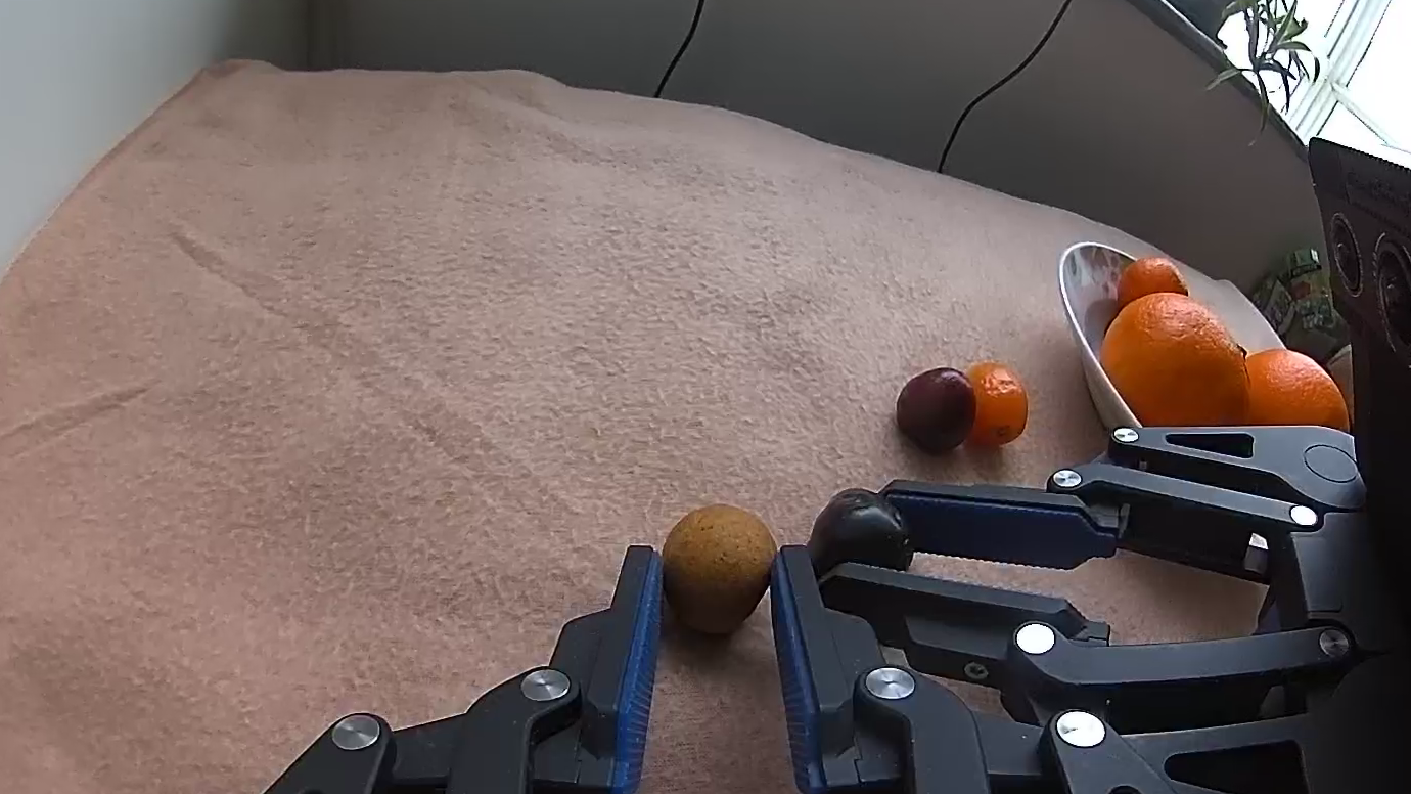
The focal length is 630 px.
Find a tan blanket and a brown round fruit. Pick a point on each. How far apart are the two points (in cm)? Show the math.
Tan blanket: pixel (333, 399), depth ≈ 13.2 cm
Brown round fruit: pixel (720, 552), depth ≈ 11.9 cm
Gap in the image plane ≈ 9.8 cm
Depth gap = 13.2 − 11.9 = 1.3 cm
Distance = √(gap in the image plane² + depth gap²) = √(9.8² + 1.3²) = 9.9 cm
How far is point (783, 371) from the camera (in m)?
0.184
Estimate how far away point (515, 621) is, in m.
0.115
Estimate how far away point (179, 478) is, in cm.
10.5
